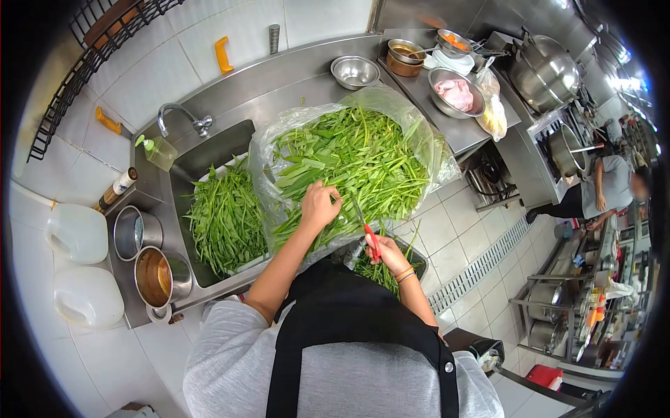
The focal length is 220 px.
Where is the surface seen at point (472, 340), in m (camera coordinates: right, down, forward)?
(0.852, 0.838, 0.984)

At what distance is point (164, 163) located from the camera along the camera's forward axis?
1.768 ft

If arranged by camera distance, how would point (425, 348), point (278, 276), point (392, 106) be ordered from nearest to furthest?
point (425, 348)
point (278, 276)
point (392, 106)

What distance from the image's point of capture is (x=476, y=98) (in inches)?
23.20

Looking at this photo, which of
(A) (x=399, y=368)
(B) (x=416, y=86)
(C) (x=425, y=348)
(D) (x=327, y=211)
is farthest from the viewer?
(B) (x=416, y=86)

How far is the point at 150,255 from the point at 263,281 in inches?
16.92

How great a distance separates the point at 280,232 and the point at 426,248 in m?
1.171

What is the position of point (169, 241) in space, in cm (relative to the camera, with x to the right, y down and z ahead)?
(-55.1, 10.5, 52.9)

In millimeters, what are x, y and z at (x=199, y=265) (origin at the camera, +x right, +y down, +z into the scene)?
(-451, 180, 568)

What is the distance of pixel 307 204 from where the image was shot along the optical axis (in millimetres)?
466

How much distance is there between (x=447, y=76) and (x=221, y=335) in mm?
915

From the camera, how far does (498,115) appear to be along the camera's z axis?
573mm

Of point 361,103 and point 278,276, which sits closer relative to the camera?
point 278,276

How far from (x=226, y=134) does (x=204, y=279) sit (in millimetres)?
509

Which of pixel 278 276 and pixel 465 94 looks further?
pixel 465 94

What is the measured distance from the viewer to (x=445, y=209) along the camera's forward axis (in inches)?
59.06

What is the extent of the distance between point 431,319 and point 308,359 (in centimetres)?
31.1

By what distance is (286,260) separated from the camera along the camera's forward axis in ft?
1.349

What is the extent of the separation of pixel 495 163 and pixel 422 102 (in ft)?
3.955

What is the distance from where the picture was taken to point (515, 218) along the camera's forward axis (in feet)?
5.015

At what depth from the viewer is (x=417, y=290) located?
40.7cm

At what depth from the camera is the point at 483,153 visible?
4.647 ft

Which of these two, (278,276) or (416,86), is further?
(416,86)
